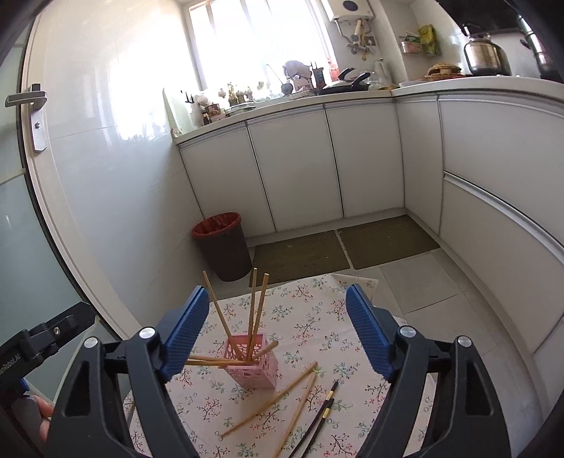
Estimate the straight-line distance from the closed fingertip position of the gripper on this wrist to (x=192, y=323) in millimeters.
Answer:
56

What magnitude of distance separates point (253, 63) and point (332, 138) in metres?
1.049

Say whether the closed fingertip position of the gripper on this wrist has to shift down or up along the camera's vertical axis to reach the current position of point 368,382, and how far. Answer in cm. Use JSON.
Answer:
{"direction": "down", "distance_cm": 23.2}

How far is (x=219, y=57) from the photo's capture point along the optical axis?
131.7 centimetres

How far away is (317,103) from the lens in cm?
93.4

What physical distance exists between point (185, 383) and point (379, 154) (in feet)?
4.159

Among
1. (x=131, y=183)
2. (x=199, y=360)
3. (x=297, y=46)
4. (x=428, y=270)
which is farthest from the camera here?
(x=297, y=46)

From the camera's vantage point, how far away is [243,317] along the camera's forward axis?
1.698 ft

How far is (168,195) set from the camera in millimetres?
924

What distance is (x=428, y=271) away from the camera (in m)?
0.791

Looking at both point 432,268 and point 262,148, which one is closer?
point 432,268

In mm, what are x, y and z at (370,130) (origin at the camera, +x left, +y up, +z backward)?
(-484, 539, -979)

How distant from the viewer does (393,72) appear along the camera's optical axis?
108.1cm

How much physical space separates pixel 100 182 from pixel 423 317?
3.937ft

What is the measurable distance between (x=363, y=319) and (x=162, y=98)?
130.4 centimetres

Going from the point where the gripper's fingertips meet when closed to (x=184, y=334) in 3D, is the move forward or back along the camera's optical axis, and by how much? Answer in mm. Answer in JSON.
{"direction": "back", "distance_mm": 46}

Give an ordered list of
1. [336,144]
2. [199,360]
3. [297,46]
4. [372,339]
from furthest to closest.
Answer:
1. [297,46]
2. [336,144]
3. [199,360]
4. [372,339]

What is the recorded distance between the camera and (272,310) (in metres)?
0.514

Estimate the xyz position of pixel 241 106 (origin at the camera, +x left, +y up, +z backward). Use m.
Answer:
(0.263, 0.905, -1.360)

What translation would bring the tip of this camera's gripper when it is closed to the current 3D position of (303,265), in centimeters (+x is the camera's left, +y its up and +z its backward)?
(-12.5, -13.0, -95.8)

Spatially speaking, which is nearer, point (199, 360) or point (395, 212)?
point (199, 360)

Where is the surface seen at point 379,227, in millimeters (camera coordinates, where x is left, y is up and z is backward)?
(-607, 35, -1202)

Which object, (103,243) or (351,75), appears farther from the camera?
(351,75)

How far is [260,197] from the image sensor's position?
1.186 m

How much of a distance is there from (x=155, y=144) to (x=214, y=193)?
443 millimetres

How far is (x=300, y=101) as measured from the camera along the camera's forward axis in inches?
36.42

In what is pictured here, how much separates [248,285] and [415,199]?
1.012 meters
